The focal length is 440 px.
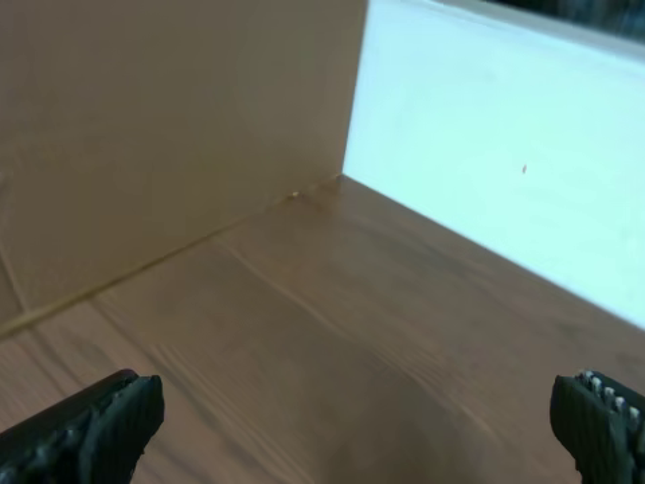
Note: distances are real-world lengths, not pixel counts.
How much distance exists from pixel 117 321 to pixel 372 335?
0.329 m

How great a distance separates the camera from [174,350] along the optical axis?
21.51 inches

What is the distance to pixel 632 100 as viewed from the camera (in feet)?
1.820

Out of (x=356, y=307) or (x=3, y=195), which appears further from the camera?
(x=356, y=307)

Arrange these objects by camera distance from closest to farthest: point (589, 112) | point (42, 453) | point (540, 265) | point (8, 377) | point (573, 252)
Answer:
point (42, 453)
point (8, 377)
point (589, 112)
point (573, 252)
point (540, 265)

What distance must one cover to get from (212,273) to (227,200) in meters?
0.128

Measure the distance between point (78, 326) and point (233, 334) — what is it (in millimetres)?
186

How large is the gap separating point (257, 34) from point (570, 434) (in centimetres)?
62.3

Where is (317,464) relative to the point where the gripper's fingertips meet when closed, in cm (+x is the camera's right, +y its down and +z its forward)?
(-1.2, 19.6, 35.6)

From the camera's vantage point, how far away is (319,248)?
2.422 ft

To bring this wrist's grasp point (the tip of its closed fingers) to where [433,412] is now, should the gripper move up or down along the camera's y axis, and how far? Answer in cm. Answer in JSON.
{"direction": "down", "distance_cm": 16.9}

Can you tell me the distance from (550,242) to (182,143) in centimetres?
59.8

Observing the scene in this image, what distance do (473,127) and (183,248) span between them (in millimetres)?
512

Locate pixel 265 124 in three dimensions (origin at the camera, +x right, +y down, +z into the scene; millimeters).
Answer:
(-89, -186, 701)

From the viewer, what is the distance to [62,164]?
19.49 inches

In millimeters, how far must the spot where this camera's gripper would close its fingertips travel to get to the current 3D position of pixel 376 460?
416

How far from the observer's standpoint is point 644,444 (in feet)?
0.228

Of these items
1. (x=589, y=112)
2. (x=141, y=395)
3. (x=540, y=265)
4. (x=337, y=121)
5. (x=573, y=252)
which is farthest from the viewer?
(x=337, y=121)

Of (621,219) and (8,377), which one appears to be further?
(621,219)

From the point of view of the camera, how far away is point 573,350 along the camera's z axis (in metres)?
0.608

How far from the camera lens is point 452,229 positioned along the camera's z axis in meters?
0.826

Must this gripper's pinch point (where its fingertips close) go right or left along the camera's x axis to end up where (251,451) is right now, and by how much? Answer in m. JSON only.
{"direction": "left", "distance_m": 0.079}

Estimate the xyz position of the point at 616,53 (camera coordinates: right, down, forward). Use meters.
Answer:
(0.395, -0.254, 0.550)

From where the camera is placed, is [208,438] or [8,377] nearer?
[208,438]

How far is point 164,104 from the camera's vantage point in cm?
55.1

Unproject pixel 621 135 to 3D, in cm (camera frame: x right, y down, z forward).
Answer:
(42.2, -15.1, 57.9)

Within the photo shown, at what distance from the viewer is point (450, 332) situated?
2.015ft
